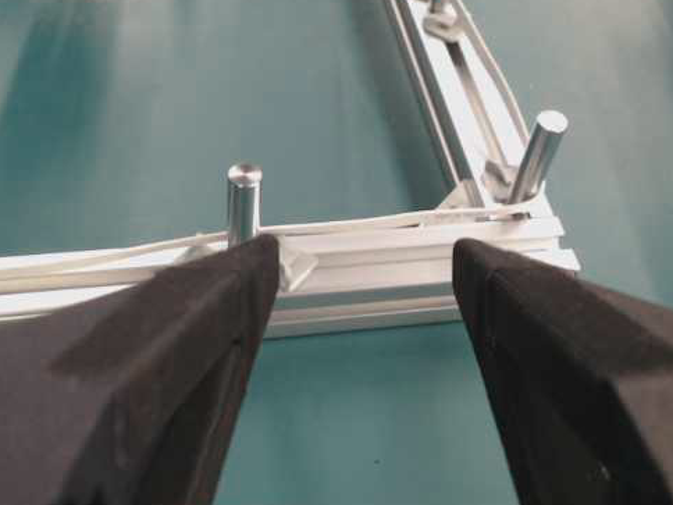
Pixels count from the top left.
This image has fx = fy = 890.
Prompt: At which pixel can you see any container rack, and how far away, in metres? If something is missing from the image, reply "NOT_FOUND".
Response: NOT_FOUND

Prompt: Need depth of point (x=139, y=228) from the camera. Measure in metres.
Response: 0.397 m

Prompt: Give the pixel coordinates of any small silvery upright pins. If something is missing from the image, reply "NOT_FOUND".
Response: (x=244, y=199)

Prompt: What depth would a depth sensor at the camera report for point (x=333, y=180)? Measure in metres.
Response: 0.429 m

